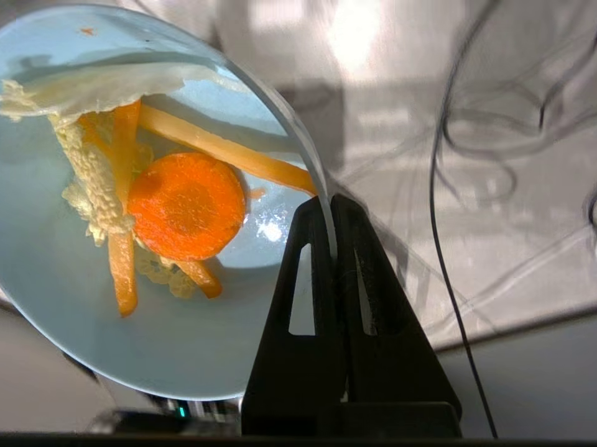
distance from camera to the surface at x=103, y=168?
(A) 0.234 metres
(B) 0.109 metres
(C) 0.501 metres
(B)
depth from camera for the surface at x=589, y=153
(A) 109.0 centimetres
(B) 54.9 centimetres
(B)
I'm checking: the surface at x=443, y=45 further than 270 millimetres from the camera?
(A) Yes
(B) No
(A)
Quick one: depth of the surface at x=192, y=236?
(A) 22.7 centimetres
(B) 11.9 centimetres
(B)
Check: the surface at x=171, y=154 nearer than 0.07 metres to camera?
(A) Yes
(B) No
(B)
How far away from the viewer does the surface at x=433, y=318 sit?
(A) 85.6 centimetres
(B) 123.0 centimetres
(A)
